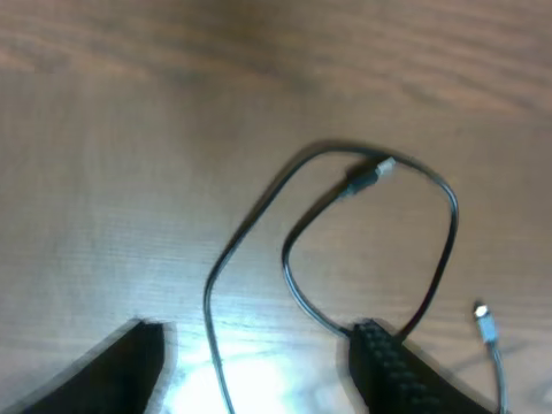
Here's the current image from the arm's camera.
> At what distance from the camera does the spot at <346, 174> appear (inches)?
approx. 10.3in
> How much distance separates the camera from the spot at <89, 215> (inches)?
approx. 9.1in
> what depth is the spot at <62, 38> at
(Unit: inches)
approx. 8.7in
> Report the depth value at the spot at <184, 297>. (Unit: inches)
approx. 9.8in
